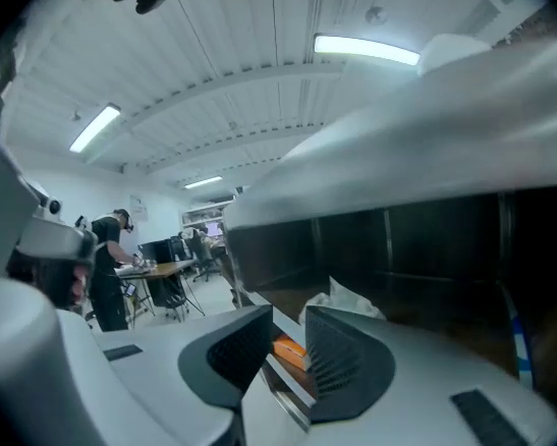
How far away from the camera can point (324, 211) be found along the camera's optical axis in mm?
138

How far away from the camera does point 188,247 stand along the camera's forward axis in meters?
3.029

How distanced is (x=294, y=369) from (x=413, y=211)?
0.666 m

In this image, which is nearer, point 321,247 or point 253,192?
point 253,192

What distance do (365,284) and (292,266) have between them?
0.315 meters

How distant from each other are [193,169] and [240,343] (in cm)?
412.5

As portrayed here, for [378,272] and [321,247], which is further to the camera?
[321,247]

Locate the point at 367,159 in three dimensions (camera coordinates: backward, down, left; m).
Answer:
(-0.094, -0.046, -0.062)

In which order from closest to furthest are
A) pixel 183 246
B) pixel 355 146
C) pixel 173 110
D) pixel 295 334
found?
pixel 355 146 < pixel 295 334 < pixel 173 110 < pixel 183 246

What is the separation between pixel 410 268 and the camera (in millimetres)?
364

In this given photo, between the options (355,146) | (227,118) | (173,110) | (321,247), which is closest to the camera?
(355,146)

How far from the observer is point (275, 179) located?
20.8cm

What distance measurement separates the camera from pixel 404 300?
27.6cm

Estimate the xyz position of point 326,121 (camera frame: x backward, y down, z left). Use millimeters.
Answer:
(-2480, -1900, -854)

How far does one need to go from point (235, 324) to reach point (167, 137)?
321.9 centimetres

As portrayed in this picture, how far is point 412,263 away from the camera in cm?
35.9

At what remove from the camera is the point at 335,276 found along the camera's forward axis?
53.2cm

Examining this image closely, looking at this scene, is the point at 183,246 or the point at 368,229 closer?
the point at 368,229

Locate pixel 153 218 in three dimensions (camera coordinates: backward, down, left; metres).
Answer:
(-3.021, -0.125, 2.864)

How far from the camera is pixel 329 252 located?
2.221ft

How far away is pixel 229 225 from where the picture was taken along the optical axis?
1.600 feet

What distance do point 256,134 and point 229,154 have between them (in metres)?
0.762
